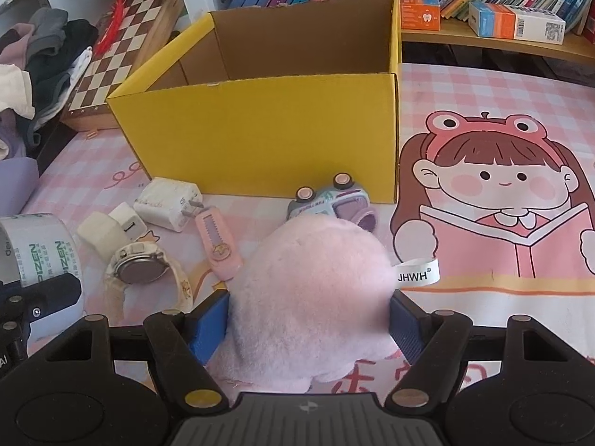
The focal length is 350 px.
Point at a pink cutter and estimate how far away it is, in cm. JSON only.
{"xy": [219, 245], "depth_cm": 26.2}
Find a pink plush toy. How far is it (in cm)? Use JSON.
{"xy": [313, 299], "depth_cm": 12.0}
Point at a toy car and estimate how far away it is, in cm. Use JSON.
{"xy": [335, 203], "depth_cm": 24.4}
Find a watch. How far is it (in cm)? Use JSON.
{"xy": [141, 269], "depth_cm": 24.8}
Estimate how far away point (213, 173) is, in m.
0.302
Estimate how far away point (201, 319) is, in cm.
10.1
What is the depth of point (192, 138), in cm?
27.2
